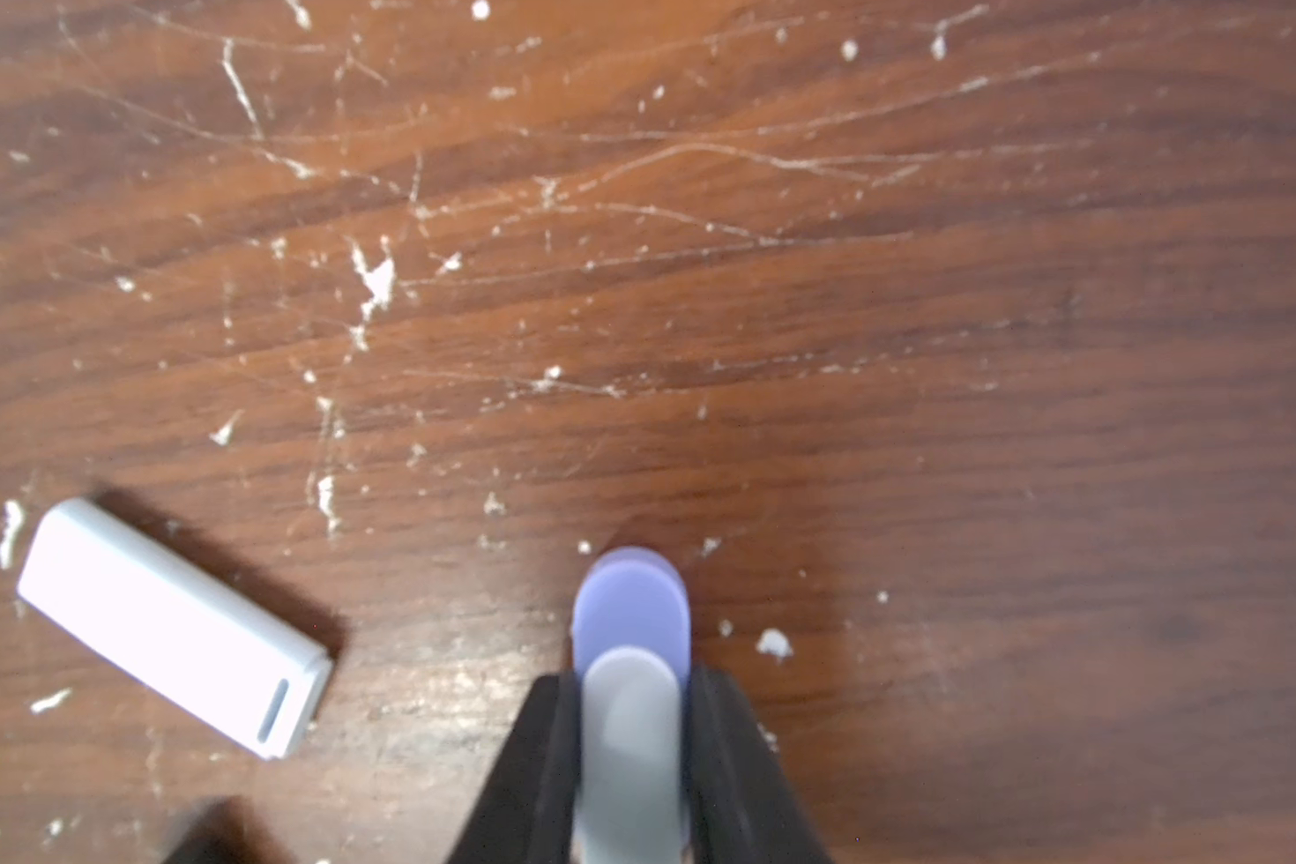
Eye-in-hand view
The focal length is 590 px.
depth at the white usb flash drive: 11 centimetres
the white usb flash drive length: 6 centimetres
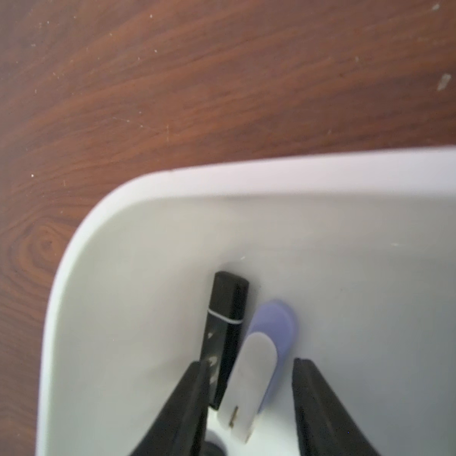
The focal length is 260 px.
depth at the glossy black flash drive: 12 centimetres
the glossy black flash drive length: 6 centimetres
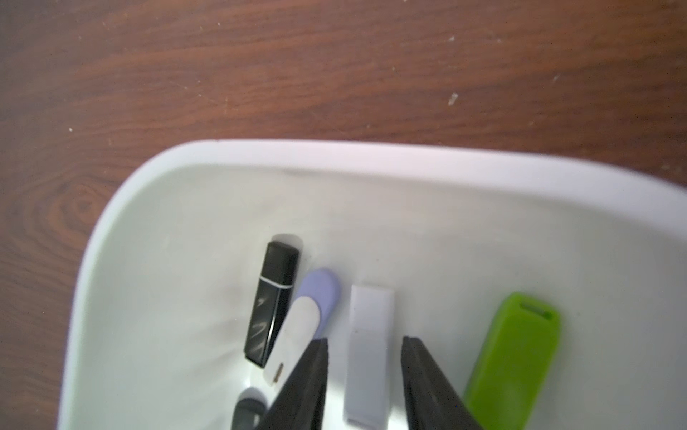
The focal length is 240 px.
depth at the glossy black flash drive: 12 centimetres
